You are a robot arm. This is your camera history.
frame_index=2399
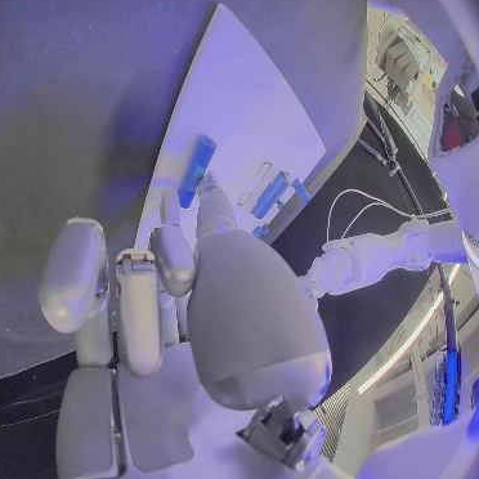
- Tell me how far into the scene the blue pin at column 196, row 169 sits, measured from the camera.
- 11.3 centimetres
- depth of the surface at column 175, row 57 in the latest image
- 6.8 centimetres
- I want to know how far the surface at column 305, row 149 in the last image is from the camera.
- 27.6 centimetres
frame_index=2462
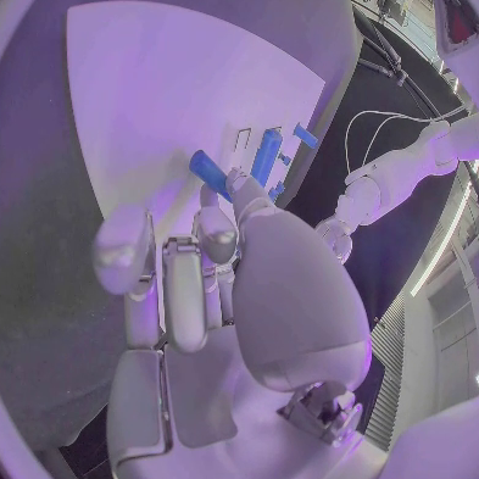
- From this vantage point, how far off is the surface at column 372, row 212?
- 29.5 centimetres
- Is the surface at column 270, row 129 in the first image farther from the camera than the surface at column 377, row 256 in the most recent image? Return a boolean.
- false
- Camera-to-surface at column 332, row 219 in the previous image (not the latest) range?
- 80.4 centimetres
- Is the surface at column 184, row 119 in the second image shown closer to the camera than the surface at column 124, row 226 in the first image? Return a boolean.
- true
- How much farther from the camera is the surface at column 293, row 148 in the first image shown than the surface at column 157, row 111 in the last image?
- 15.8 centimetres
